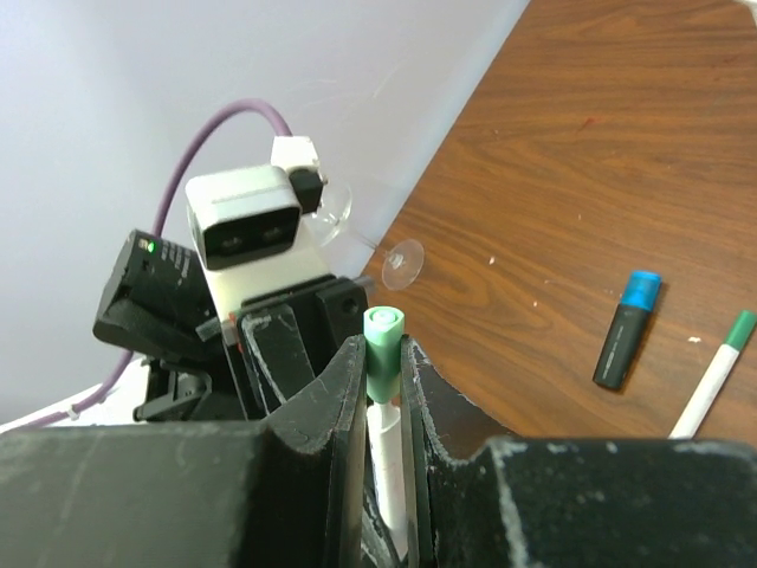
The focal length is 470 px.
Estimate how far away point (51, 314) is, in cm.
57.8
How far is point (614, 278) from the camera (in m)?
0.435
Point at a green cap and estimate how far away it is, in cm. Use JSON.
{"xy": [382, 322], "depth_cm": 13.8}
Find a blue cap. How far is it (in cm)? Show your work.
Location: (642, 286)
Edge pixels: (636, 306), (647, 273)
Size in pixels = √((647 − 636)² + (306 − 273)²) = 35 px
Real size ≈ 3.1 cm
Distance = focal length × real size ÷ size in pixels = 470 × 3.1 ÷ 35 = 41.6 cm
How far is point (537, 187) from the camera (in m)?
0.546
